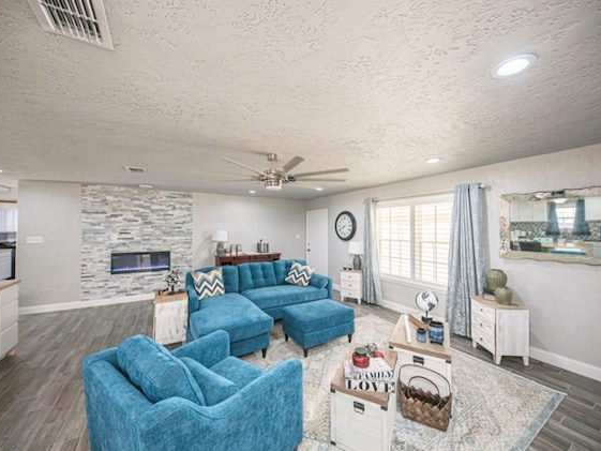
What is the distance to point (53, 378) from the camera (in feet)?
7.84

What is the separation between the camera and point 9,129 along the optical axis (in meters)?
2.00

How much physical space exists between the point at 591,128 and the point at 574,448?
2515 millimetres

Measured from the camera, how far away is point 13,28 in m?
0.99

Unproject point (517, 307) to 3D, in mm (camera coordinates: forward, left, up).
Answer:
(2833, -2490, -948)

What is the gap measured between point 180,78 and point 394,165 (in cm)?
279

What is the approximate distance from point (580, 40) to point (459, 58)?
1.60 feet

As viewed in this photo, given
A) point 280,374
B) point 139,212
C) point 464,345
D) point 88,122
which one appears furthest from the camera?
point 139,212

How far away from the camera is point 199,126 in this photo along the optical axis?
2002 mm

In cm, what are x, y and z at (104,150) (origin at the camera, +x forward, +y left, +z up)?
(258, 218, 83)

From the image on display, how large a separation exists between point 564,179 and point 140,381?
4269mm

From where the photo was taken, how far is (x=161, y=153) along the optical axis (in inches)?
106

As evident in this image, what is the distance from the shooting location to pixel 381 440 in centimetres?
157

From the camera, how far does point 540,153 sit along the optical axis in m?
2.88

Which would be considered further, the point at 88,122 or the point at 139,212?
the point at 139,212

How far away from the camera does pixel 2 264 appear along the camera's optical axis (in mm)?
5440

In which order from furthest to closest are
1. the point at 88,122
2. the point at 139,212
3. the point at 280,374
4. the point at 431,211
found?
the point at 139,212, the point at 431,211, the point at 88,122, the point at 280,374

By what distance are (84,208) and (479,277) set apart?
22.5 feet

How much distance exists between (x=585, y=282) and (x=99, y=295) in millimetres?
7374

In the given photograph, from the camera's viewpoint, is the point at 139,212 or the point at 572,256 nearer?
the point at 572,256

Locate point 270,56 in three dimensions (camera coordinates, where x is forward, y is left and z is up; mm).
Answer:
(1189, 154, 845)

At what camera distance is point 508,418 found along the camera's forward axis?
1994 mm

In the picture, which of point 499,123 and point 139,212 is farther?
point 139,212
